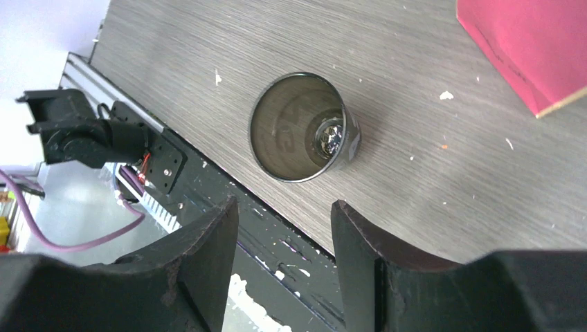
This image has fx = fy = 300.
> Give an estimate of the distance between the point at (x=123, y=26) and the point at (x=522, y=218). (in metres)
0.624 metres.
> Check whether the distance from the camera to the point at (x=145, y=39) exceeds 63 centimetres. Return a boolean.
False
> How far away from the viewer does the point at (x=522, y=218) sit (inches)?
9.4 inches.
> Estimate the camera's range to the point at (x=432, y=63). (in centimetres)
27.5 centimetres.
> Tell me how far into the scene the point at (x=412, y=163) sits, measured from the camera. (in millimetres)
282 millimetres.
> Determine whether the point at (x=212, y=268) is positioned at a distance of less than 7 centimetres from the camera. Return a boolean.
False
